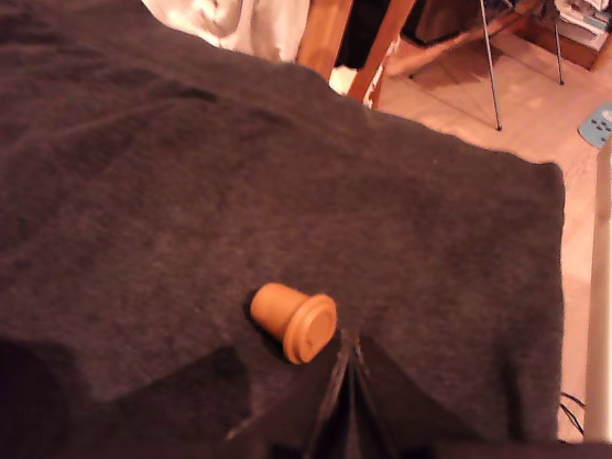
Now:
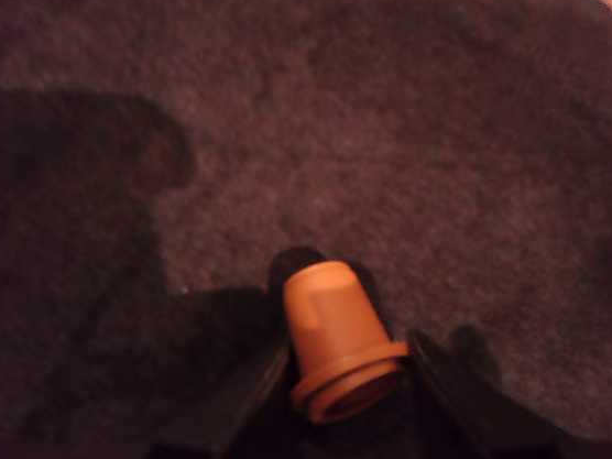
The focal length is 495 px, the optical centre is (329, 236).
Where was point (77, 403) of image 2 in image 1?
[144, 381]
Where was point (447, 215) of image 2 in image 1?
[348, 247]
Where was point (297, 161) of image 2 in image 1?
[250, 233]
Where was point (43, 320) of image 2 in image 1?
[114, 340]
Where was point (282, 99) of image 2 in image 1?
[234, 202]
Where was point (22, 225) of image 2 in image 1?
[90, 292]
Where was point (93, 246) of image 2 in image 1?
[136, 296]
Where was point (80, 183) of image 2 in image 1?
[121, 264]
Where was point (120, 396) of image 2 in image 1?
[170, 373]
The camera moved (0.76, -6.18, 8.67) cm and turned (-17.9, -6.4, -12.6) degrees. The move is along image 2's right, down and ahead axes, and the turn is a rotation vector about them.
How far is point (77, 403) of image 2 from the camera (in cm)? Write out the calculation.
Match in image 1: (144, 381)
Lens distortion: small
With the camera's turn undone = (144, 381) rotated by (17.9, 6.4, 12.6) degrees = (200, 186)
Parallax in y = 186 - 403 = -217 px
Pixels from centre = 186 - 236 = -50 px
Depth = (focal length * move down - pixels from centre * move ahead) / parallax = (495 * (-6.18) - (-50) * 8.67) / (-217) = (-3059.1 - (-433.5)) / (-217) = -2625.6 / (-217) = 12.1 cm
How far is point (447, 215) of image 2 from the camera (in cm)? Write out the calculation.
Match in image 1: (348, 247)
Lens distortion: small
With the camera's turn undone = (348, 247) rotated by (17.9, 6.4, 12.6) degrees = (420, 99)
Parallax in y = 99 - 215 = -116 px
Pixels from centre = 99 - 236 = -137 px
Depth = (focal length * move down - pixels from centre * move ahead) / parallax = (495 * (-6.18) - (-137) * 8.67) / (-116) = (-3059.1 - (-1187.79)) / (-116) = -1871.31 / (-116) = 16.1 cm
